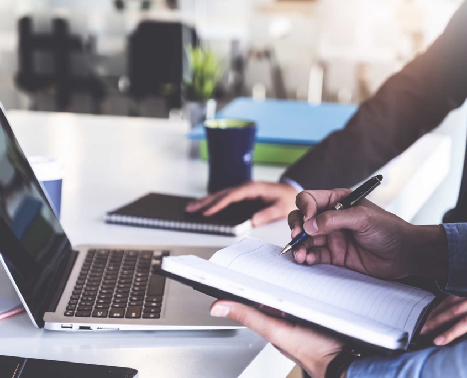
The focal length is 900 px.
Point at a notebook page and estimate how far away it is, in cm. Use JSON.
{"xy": [284, 300], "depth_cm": 68.1}
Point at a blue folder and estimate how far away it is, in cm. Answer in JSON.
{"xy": [286, 120], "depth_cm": 151.5}
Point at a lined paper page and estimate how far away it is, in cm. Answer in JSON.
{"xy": [328, 284], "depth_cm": 74.0}
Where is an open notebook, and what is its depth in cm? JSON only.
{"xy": [308, 291], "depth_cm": 72.4}
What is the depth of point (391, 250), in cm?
81.6
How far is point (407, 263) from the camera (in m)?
0.822
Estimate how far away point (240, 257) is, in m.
0.757
